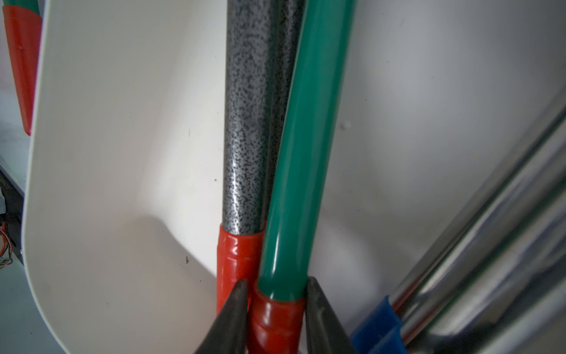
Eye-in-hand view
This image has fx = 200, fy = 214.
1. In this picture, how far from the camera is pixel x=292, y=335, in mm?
78
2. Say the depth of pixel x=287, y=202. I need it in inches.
3.1
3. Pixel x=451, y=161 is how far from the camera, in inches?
4.1
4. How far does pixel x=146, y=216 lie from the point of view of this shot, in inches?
6.8
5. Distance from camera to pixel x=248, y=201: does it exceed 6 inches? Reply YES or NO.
NO
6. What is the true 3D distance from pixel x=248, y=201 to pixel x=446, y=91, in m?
0.113
